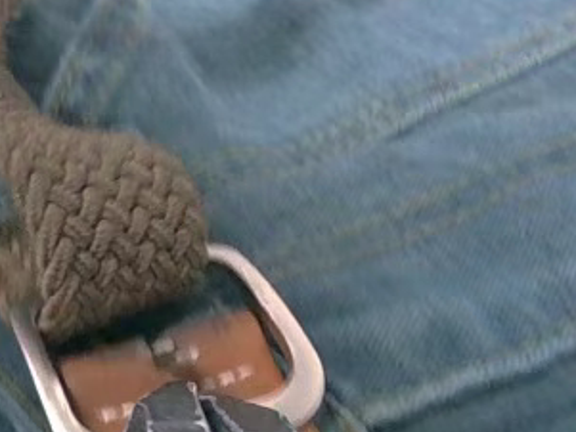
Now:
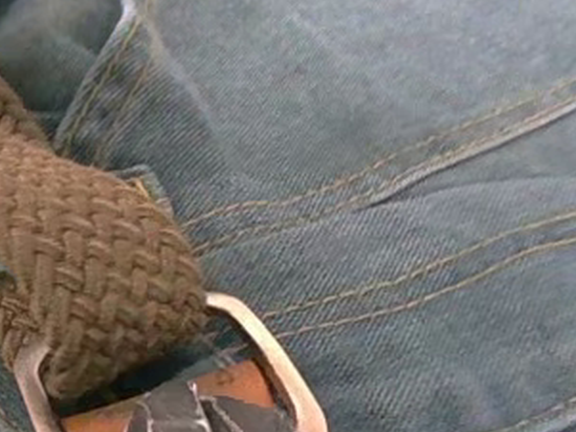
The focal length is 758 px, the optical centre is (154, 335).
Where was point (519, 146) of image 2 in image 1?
[525, 78]
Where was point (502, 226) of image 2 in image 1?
[506, 155]
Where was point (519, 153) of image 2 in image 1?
[525, 85]
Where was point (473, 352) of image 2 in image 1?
[473, 277]
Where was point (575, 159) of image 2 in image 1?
out of view
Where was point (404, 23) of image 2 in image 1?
out of view
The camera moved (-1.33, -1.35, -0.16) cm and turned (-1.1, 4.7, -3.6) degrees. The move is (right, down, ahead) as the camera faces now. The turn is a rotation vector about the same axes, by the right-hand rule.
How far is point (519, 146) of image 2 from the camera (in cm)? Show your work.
In image 1: (525, 78)
Lens distortion: too large to triangulate
Depth ≈ 19.4 cm
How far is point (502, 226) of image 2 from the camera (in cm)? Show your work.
In image 1: (506, 155)
Lens distortion: small
With the camera's turn undone = (506, 155) rotated by (1.1, -4.7, 3.6) degrees = (445, 166)
Disparity in y = 166 − 226 = -60 px
Pixels from centre = 166 − 335 = -169 px
Depth = (focal length × move down − pixels from centre × move ahead) ÷ disparity = (758 × (-1.35) − (-169) × (-0.16)) ÷ (-60) = (-1023.3 − 27.04) ÷ (-60) = -1050.34 ÷ (-60) = 17.5 cm
